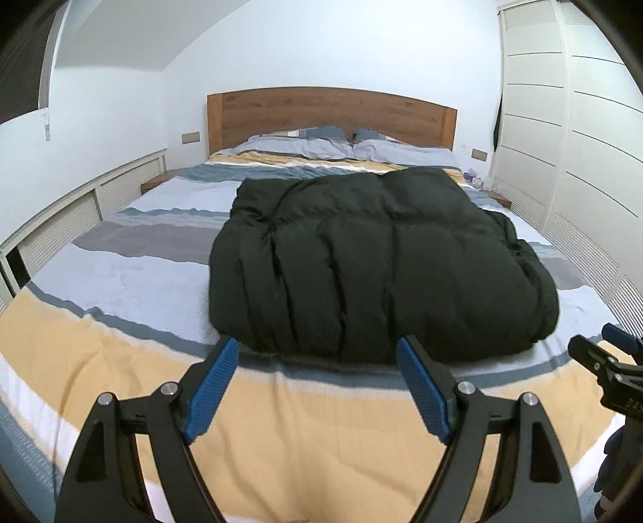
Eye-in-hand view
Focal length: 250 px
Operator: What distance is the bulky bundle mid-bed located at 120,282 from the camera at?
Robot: Roughly 36.3cm from the viewpoint.
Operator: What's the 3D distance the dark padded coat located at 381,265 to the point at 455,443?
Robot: Around 19.0cm.
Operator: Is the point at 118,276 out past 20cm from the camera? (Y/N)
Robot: Y
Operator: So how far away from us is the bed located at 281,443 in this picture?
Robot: About 18.9cm.
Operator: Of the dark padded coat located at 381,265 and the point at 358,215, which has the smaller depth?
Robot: Should be the dark padded coat located at 381,265.
